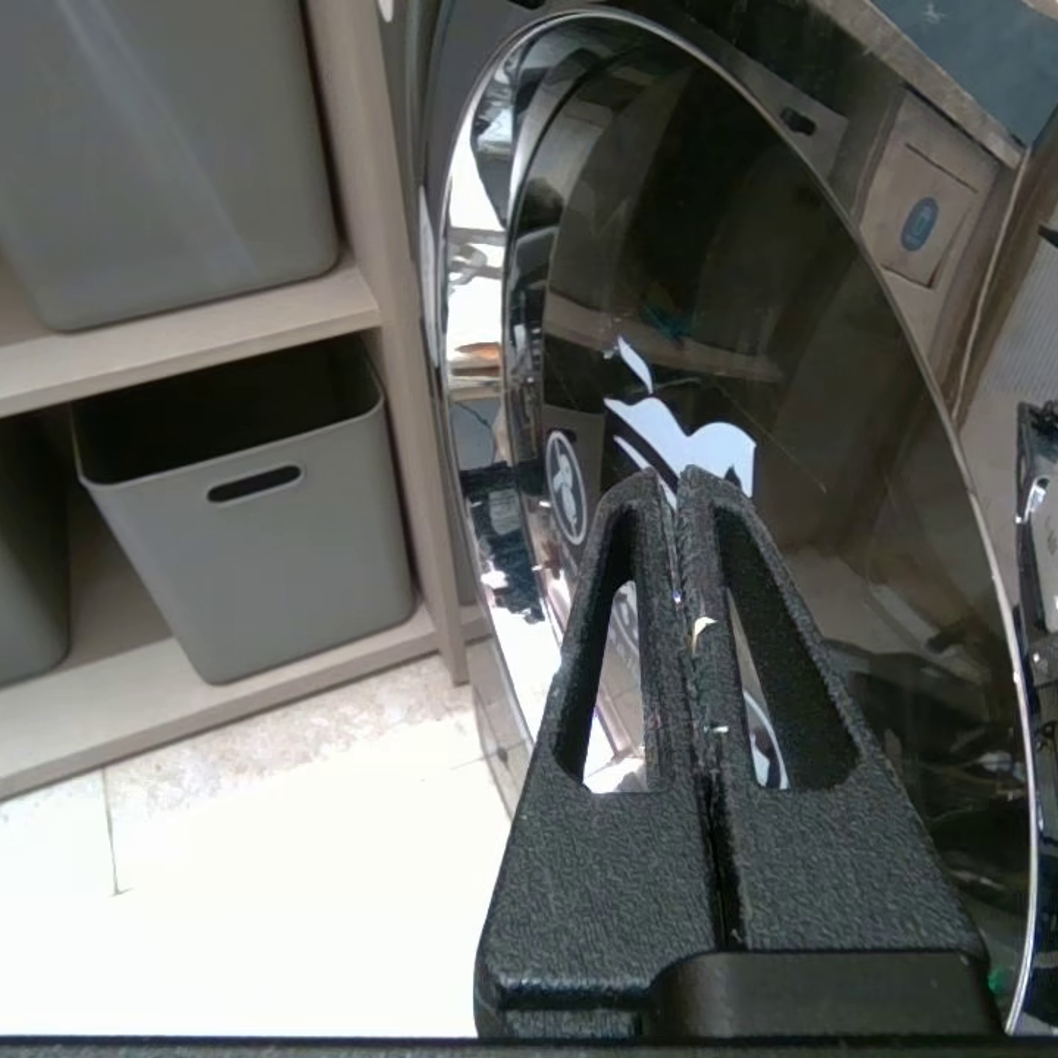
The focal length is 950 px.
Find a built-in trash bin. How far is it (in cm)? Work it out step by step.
Position in the image: (253, 541)
Endpoints: (123, 548), (395, 482)
Size in the image = √((395 − 123)² + (548 − 482)²) = 280 px
Physical size ≈ 23.7 cm
Distance = focal length × physical size / size in the image = 950 × 23.7 / 280 = 80.4 cm
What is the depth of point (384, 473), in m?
0.871
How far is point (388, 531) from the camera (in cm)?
92.0
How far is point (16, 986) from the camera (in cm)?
81.9
